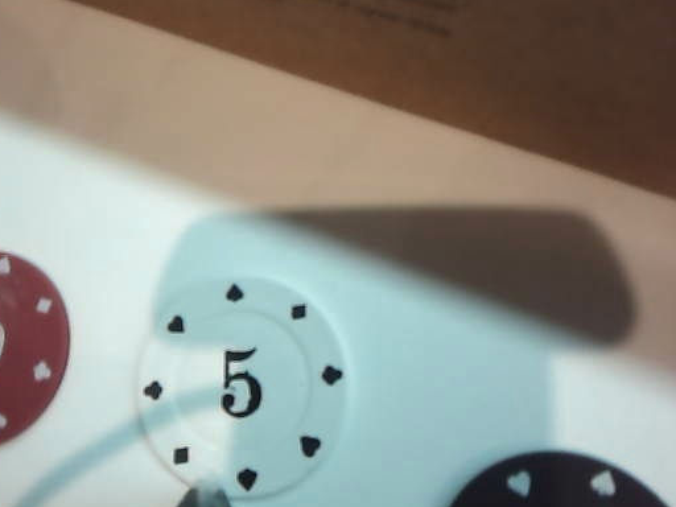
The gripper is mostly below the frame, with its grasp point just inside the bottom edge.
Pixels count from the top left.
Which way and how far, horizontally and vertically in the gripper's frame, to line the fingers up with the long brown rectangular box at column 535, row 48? Right by 1.8 in, then up by 2.5 in
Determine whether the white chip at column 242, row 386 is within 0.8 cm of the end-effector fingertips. No
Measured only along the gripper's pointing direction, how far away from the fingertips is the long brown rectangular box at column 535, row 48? 0.9 in
